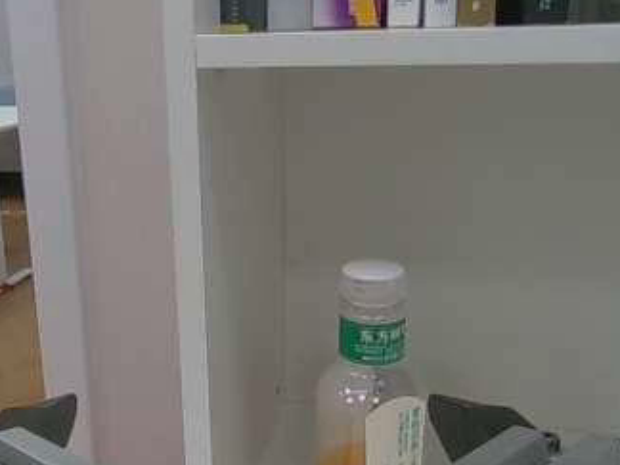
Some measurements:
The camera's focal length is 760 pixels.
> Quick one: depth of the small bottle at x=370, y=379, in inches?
17.2in
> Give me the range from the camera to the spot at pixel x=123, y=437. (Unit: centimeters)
72.6cm
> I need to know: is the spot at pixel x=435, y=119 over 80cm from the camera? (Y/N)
N
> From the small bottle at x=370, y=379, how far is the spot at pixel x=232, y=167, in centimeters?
15.2cm
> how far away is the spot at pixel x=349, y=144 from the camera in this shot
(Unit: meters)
0.612m
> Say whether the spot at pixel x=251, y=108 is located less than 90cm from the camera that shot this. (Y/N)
Y
